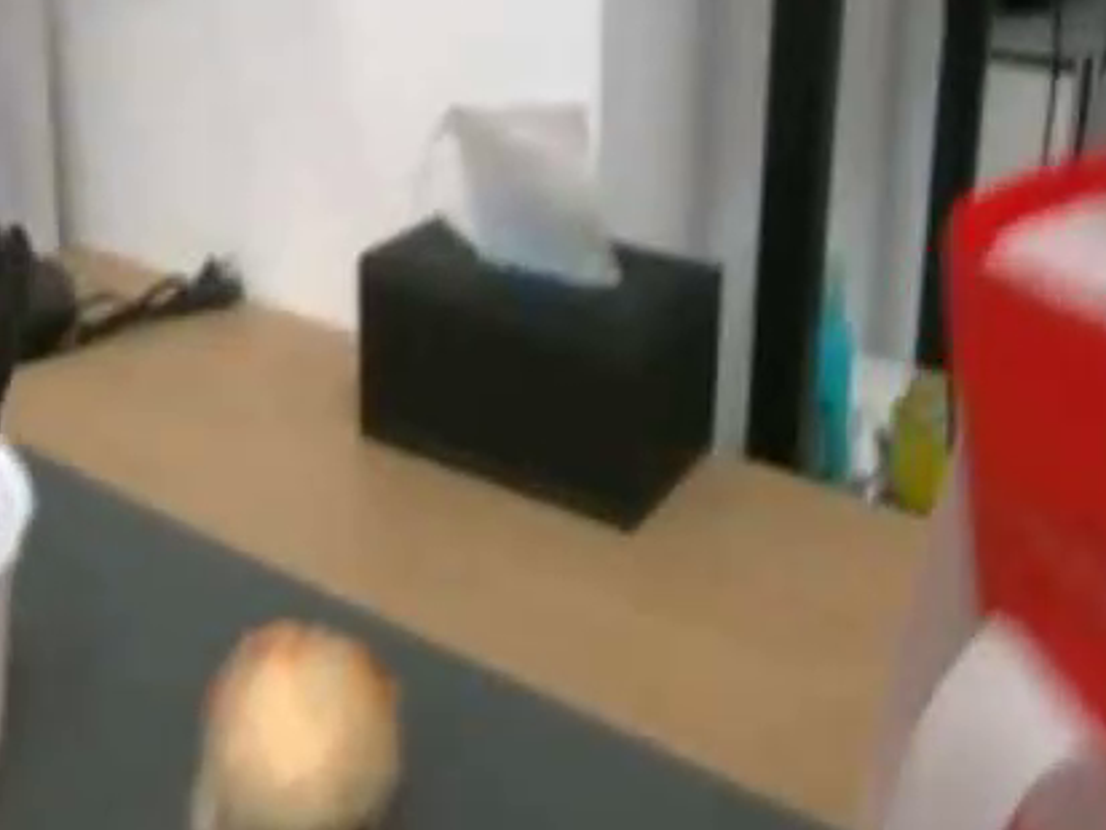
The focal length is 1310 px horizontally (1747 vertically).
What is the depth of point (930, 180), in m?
1.47
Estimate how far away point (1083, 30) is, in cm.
190.8
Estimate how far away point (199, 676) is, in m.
0.65
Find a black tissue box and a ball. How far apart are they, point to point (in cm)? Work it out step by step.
Black tissue box: at (544, 365), depth ≈ 77.5 cm
Ball: at (298, 742), depth ≈ 52.2 cm
Difference across the image ≈ 15.1 cm
Depth difference = 77.5 - 52.2 = 25.3 cm
Total distance = √(difference across the image² + depth difference²) = √(15.1² + 25.3²) = 29.5 cm
